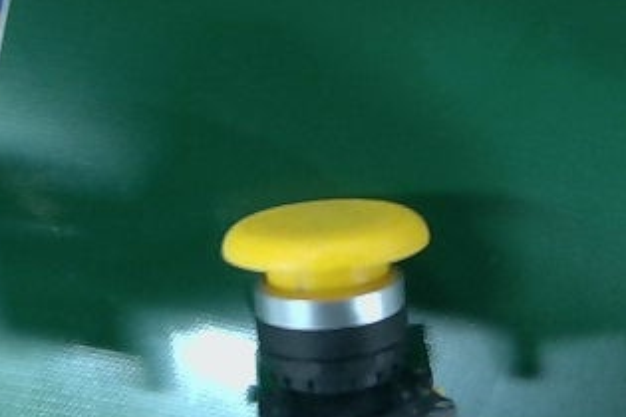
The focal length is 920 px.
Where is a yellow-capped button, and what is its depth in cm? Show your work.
Location: (314, 249)
Edges: (223, 248), (422, 248)
Size in pixels = 422 − 223 = 199 px
Physical size ≈ 3.7 cm
Distance from the camera = focal length × physical size ÷ size in pixels = 920 × 3.7 ÷ 199 = 17.1 cm
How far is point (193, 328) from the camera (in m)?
0.19
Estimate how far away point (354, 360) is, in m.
0.16
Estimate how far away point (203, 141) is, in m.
0.19
